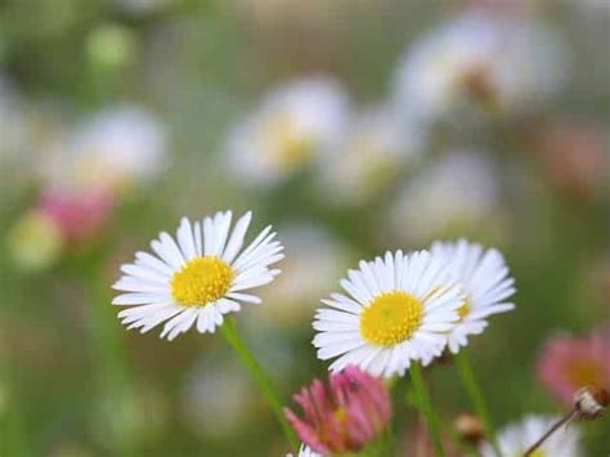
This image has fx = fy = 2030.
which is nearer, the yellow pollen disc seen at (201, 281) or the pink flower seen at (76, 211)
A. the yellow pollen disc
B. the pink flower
A. the yellow pollen disc
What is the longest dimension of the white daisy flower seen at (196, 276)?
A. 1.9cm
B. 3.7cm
A. 1.9cm
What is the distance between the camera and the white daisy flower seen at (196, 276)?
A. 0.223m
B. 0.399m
A. 0.223m
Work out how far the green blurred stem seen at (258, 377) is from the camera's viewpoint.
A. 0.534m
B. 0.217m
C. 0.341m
B. 0.217m
